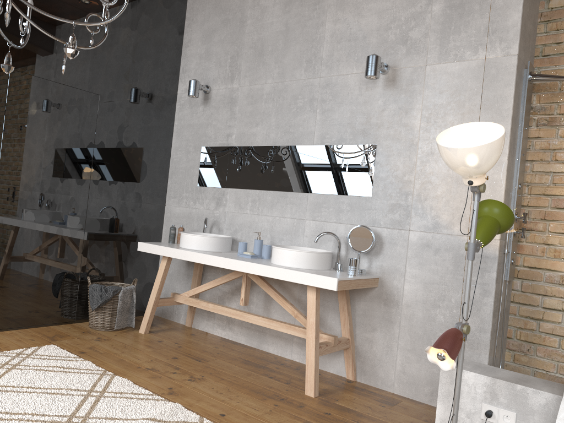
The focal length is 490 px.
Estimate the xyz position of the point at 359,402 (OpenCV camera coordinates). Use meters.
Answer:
(0.49, 1.19, 3.05)

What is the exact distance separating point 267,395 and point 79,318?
2107mm

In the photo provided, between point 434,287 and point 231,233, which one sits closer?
point 434,287

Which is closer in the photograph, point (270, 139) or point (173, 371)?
point (173, 371)

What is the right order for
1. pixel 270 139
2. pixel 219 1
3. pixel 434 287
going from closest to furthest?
pixel 434 287
pixel 270 139
pixel 219 1

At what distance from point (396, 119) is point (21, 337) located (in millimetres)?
3196

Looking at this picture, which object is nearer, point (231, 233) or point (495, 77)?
point (495, 77)

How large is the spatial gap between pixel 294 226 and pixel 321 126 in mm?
814

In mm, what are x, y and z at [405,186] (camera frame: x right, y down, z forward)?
(848, -168, 3351)

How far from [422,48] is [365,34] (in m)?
0.49

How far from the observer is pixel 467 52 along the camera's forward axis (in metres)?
3.16

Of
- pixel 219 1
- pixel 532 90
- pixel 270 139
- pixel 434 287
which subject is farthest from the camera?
pixel 219 1

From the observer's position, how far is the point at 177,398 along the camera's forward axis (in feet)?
9.22

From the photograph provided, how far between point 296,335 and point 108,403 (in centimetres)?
135

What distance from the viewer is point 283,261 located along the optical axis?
3353 millimetres

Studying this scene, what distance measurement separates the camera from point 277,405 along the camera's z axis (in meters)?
2.87

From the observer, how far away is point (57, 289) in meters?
4.10

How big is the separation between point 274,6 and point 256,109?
90 cm

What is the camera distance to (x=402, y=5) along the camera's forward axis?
3466 mm

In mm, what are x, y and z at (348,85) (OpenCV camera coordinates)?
(502, -956, 3695)

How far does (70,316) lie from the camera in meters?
4.20

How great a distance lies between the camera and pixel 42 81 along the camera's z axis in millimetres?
3872

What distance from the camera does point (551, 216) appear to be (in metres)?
2.23
